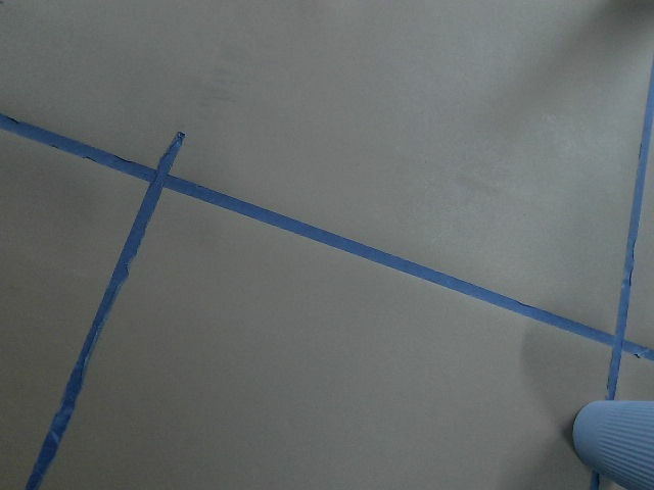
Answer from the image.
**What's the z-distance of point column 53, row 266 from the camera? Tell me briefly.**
The camera sees point column 53, row 266 at a depth of 0.314 m.

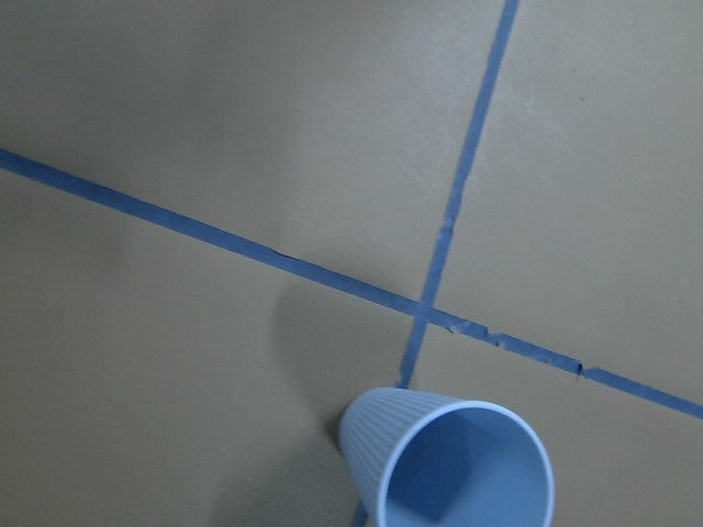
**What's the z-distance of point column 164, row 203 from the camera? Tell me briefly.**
The camera sees point column 164, row 203 at a depth of 0.286 m.

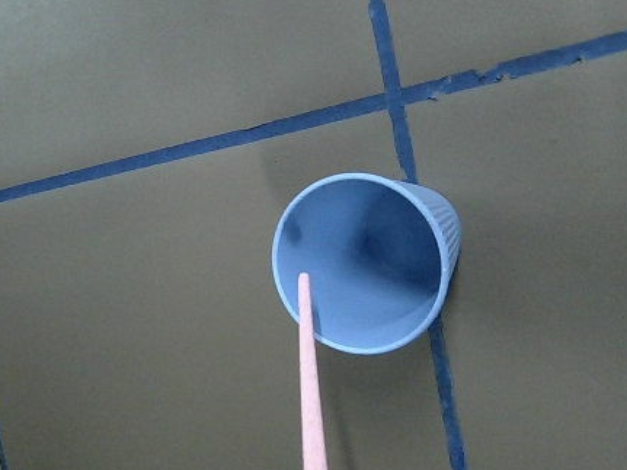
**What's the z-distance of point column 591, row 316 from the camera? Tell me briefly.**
The camera sees point column 591, row 316 at a depth of 0.372 m.

